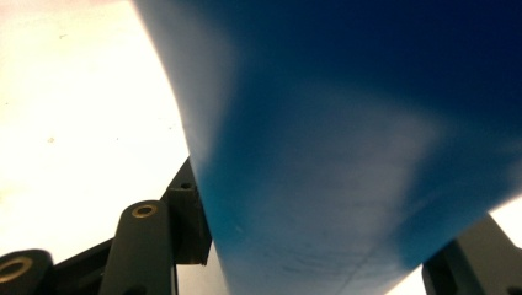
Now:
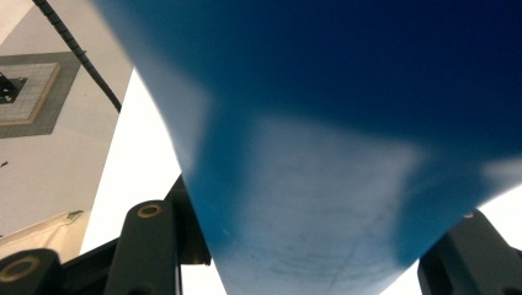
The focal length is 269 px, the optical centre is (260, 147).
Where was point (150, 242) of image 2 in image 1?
on the gripper
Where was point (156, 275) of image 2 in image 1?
on the gripper
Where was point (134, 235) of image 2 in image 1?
on the gripper
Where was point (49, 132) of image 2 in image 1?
out of view
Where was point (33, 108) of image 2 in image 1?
out of view
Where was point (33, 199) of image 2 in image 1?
out of view
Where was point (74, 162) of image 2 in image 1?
out of view
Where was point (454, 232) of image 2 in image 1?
on the gripper
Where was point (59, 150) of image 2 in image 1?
out of view
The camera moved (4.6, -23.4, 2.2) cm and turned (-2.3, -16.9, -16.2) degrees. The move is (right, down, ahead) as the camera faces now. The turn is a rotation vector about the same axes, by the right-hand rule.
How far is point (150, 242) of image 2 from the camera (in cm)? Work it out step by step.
In image 1: it moves with the camera, so can't triangulate
Estimated depth ≈ 6.3 cm
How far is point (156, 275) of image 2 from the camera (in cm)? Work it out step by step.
In image 1: it moves with the camera, so can't triangulate
Estimated depth ≈ 5.5 cm
